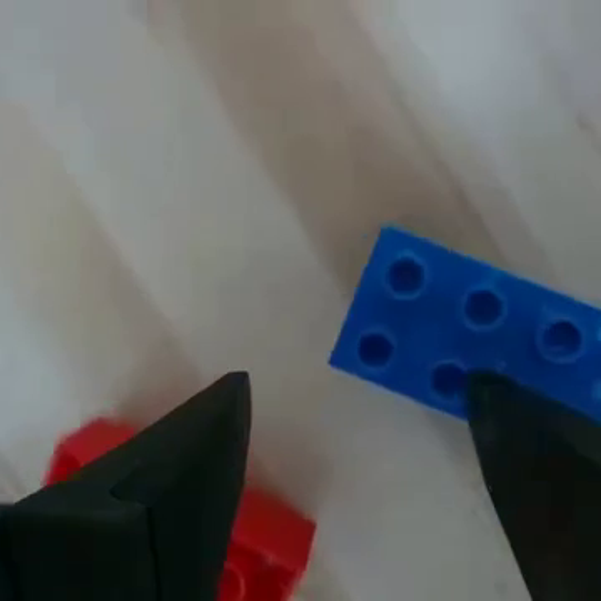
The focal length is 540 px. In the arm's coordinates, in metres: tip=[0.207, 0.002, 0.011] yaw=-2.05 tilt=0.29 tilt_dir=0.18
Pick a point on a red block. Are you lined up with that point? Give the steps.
Red block: at (267, 553)
Spot straight below the gripper: (369, 387)
Error right in the image ≈ -0.022 m
Error up in the image ≈ -0.038 m
Image right, in the arm's axes = (cos(yaw), sin(yaw)) = (cos(-2.05), sin(-2.05)) = (-0.461, -0.887)
Image up, in the arm's axes = (-sin(yaw), cos(yaw)) = (0.887, -0.461)
Move = error right × image right + error up × image up = -0.022 × (-0.461, -0.887) + (-0.038) × (0.887, -0.461) = (-0.024, 0.037) m
New position = tip + move = (0.207, 0.002) + (-0.024, 0.037) = (0.183, 0.039) m
Distance to move = √((-0.024)² + 0.037²) = 0.044 m
Lined up (within 0.02 m)? 0.044 ≥ 0.02, so no
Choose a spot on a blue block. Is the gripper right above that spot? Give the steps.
Blue block: at (449, 318)
Spot straight below the gripper: (369, 387)
Error right in the image ≈ 0.016 m
Error up in the image ≈ 0.015 m
Image right, in the arm's axes = (cos(yaw), sin(yaw)) = (cos(-2.05), sin(-2.05)) = (-0.461, -0.887)
Image up, in the arm's axes = (-sin(yaw), cos(yaw)) = (0.887, -0.461)
Move = error right × image right + error up × image up = 0.016 × (-0.461, -0.887) + 0.015 × (0.887, -0.461) = (0.006, -0.021) m
New position = tip + move = (0.207, 0.002) + (0.006, -0.021) = (0.213, -0.019) m
Distance to move = √(0.006² + (-0.021)²) = 0.022 m
Lined up (within 0.02 m)? 0.022 ≥ 0.02, so no
